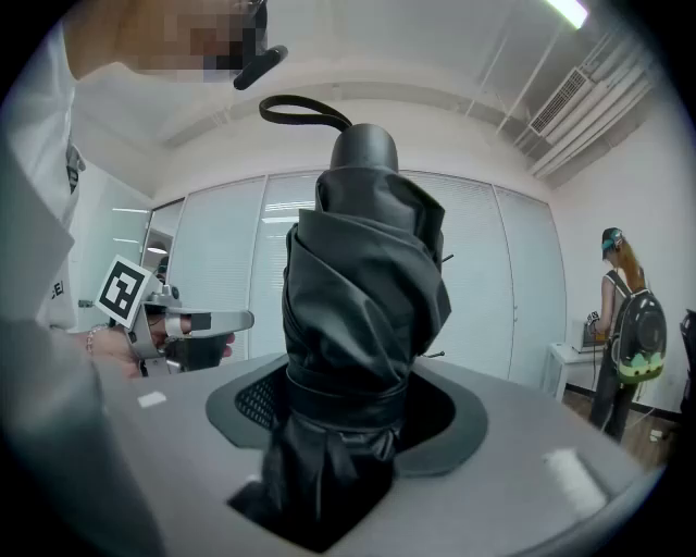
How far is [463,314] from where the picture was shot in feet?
3.686

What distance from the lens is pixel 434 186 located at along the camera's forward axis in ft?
4.262

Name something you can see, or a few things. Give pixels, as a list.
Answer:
- folded black umbrella [359,293]
- backpack [625,327]

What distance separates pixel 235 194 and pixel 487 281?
248.0 centimetres

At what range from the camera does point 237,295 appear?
4.008 feet

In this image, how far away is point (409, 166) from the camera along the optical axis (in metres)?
1.319

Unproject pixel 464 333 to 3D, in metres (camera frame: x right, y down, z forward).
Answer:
(0.922, 0.454, 1.101)

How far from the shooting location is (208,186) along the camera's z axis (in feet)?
4.579

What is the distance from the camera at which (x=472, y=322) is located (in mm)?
1107

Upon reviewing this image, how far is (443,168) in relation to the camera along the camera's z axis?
130.3 cm

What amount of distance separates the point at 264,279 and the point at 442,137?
7.627ft

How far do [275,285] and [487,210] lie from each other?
2030mm

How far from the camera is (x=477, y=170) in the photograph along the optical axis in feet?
4.208

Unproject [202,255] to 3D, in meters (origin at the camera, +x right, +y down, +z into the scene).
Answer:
(-1.429, -0.207, 1.300)

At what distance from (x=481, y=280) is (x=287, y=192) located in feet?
6.050
